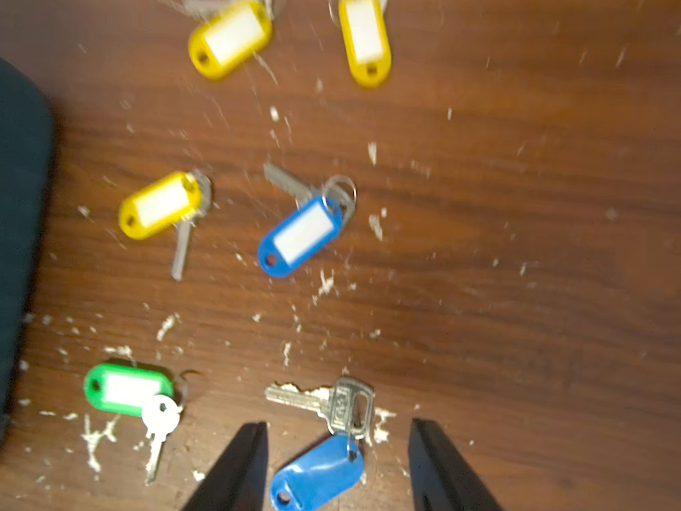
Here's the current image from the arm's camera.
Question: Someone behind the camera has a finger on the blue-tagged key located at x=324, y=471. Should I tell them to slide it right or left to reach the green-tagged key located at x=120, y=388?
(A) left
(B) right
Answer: A

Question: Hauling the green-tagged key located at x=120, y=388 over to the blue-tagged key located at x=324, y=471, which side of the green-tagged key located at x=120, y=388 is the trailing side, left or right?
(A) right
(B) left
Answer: B

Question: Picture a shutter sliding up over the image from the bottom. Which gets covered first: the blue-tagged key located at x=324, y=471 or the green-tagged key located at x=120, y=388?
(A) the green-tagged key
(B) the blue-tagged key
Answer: B

